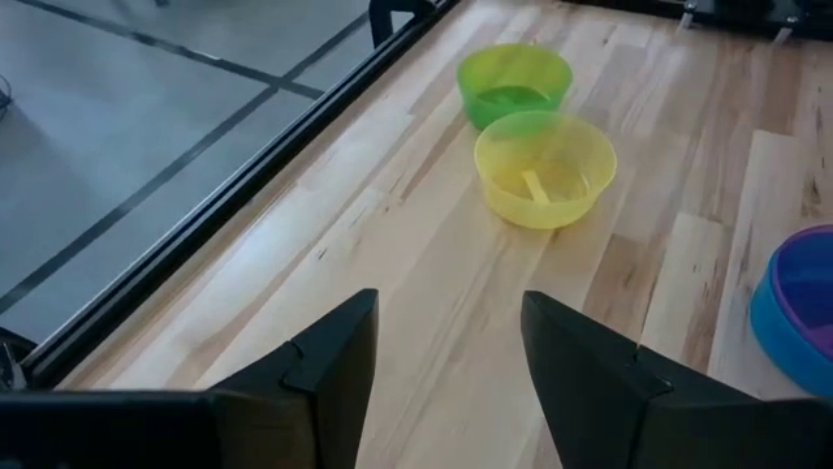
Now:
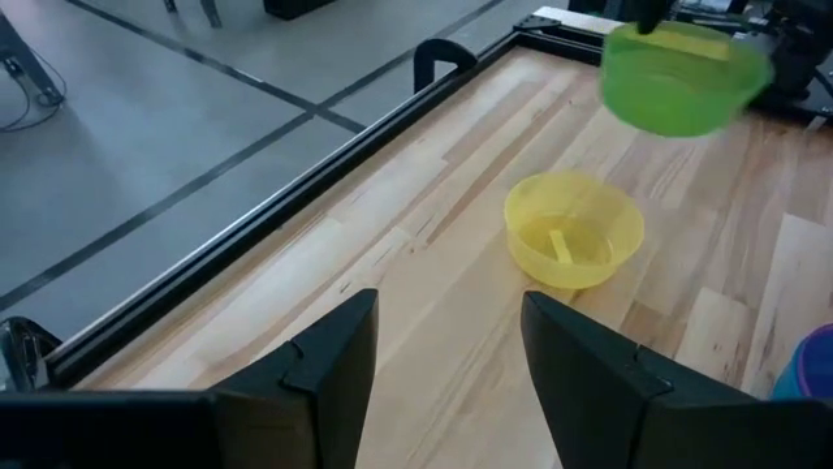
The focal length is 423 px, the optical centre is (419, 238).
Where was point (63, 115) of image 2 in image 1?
[12, 119]
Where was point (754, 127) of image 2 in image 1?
[721, 45]
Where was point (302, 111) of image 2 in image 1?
[266, 86]
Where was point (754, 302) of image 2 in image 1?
[729, 220]
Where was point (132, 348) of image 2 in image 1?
[112, 341]
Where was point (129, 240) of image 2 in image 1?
[107, 239]
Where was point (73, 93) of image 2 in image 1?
[19, 91]
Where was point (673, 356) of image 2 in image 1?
[654, 281]
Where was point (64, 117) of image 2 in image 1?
[14, 121]
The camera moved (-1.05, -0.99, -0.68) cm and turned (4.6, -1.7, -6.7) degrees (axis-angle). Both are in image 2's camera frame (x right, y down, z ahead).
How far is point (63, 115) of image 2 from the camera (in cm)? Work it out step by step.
In image 1: (12, 119)
Lens distortion: small
Corrected for the turn = (12, 119) rotated by (-4.6, 1.7, 6.7) degrees = (58, 114)
Shift in x = 58 − 63 = -5 px, too small to triangulate
Depth ≈ 227.0 cm
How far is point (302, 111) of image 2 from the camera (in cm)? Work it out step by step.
In image 1: (266, 86)
Lens distortion: small
Corrected for the turn = (266, 86) rotated by (-4.6, 1.7, 6.7) degrees = (300, 109)
Shift in x = 300 − 302 = -2 px, too small to triangulate
Depth ≈ 218.4 cm
